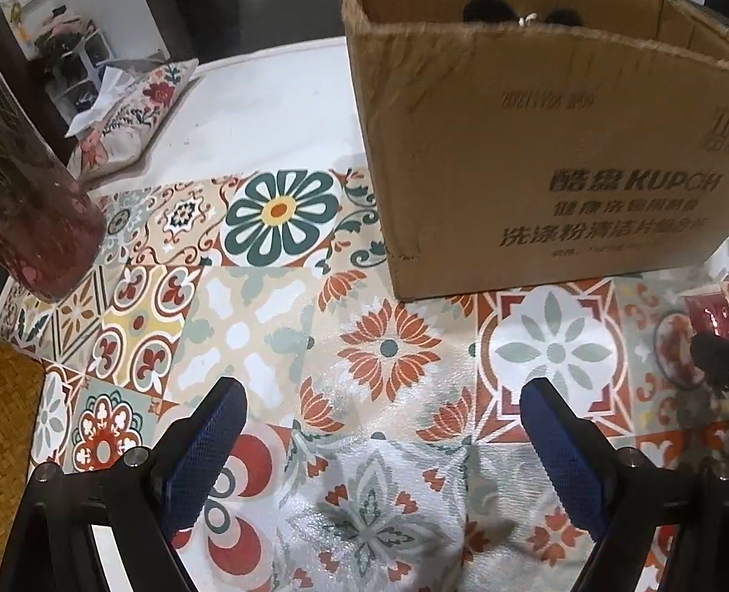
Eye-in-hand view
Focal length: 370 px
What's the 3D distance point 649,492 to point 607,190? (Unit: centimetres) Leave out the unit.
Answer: 12.1
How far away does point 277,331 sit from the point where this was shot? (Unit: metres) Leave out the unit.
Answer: 0.217
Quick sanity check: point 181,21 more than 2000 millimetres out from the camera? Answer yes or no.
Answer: no
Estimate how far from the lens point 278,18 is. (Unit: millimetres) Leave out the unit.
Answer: 426
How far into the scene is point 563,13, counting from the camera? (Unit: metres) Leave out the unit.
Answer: 0.160
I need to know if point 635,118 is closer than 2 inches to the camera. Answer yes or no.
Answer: no
